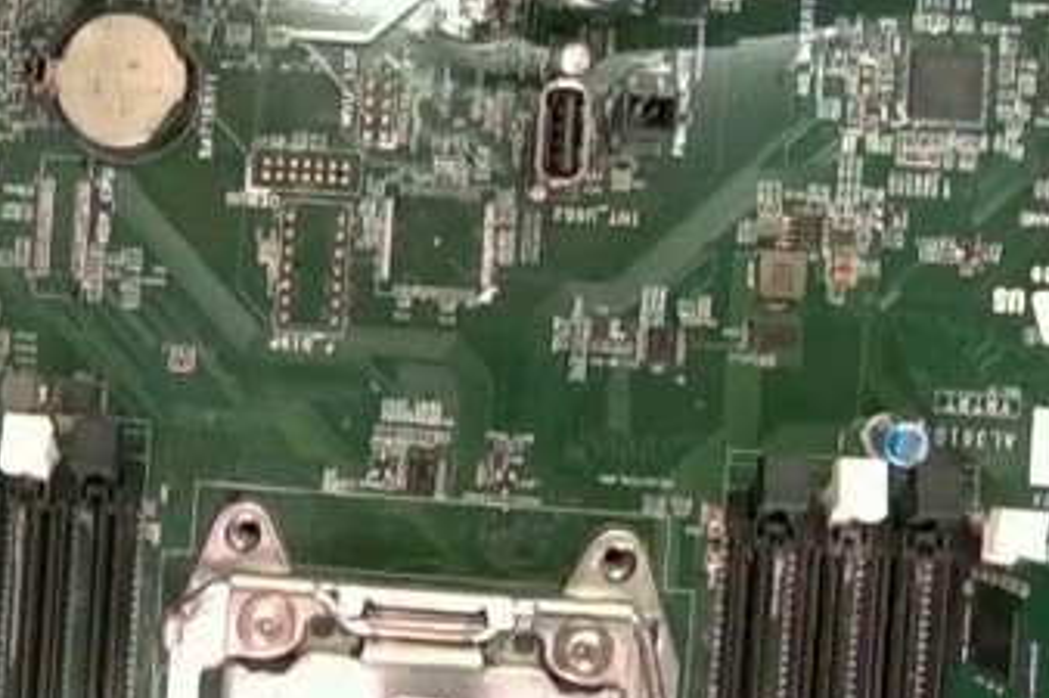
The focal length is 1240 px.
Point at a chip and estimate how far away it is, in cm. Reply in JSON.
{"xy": [941, 76], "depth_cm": 18.2}
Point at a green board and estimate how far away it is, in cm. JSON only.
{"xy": [342, 311], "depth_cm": 18.6}
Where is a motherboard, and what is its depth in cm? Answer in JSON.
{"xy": [529, 373], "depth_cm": 18.5}
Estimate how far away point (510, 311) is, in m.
0.18
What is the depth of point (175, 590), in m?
0.19
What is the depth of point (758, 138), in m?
0.18
